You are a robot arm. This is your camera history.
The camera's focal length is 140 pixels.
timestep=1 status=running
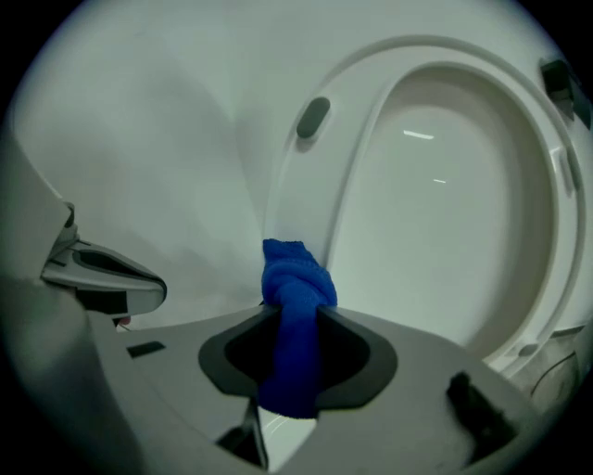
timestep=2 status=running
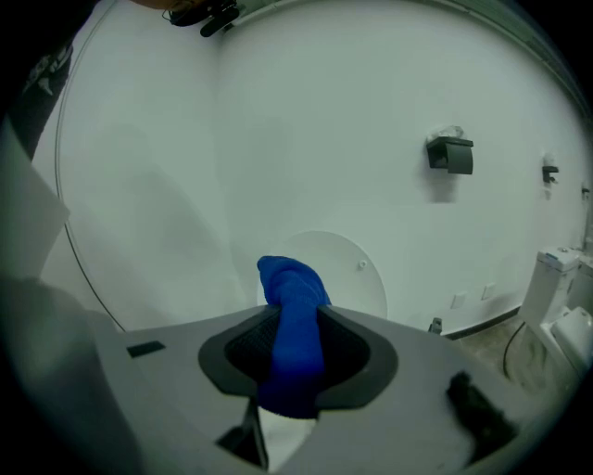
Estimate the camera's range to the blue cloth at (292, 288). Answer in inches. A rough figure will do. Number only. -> 4
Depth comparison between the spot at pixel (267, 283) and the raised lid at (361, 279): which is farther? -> raised lid at (361, 279)
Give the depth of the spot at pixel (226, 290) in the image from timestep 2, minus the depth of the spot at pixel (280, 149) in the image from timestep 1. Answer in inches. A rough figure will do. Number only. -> 13
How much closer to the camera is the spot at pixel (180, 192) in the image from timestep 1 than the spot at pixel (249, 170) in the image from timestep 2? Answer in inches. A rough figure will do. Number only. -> 12
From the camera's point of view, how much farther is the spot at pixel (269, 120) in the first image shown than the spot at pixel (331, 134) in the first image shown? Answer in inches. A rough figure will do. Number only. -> 11
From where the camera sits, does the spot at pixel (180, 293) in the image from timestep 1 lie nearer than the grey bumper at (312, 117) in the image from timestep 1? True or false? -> false
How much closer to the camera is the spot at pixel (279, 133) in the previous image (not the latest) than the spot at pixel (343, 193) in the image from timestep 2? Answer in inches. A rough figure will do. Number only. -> 6
